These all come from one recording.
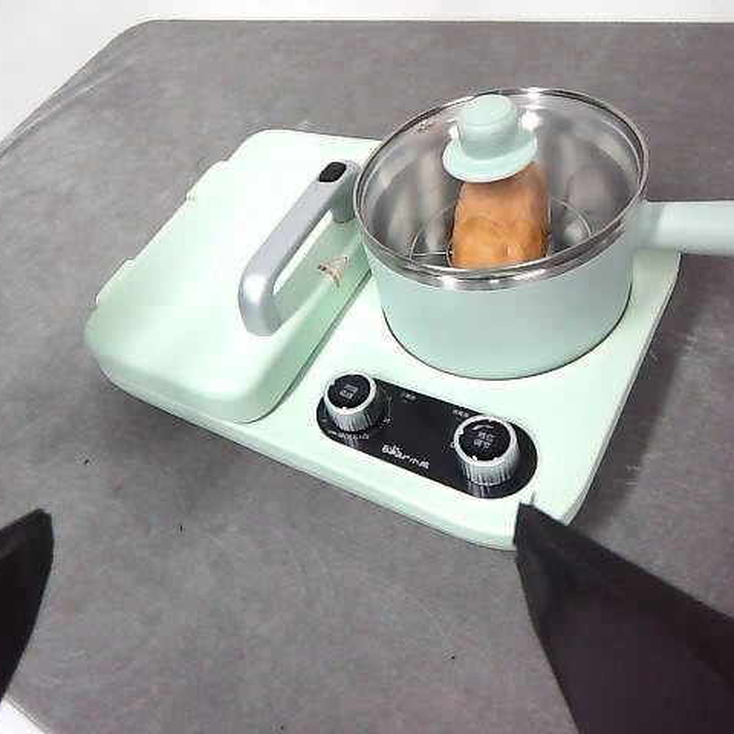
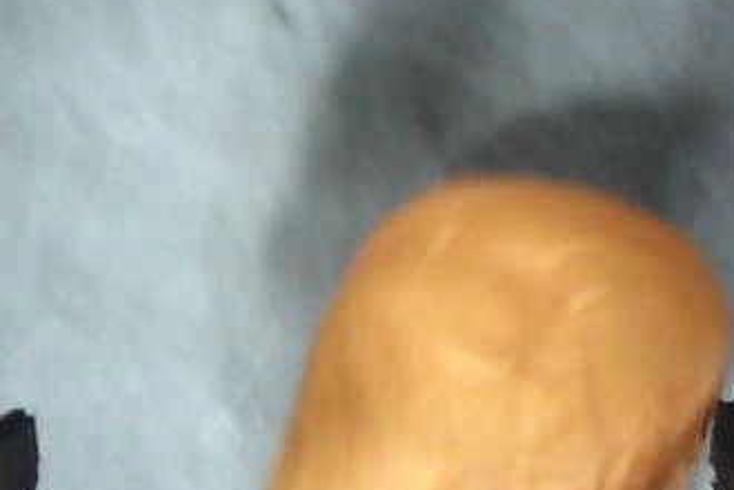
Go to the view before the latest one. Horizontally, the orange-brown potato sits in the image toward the right.
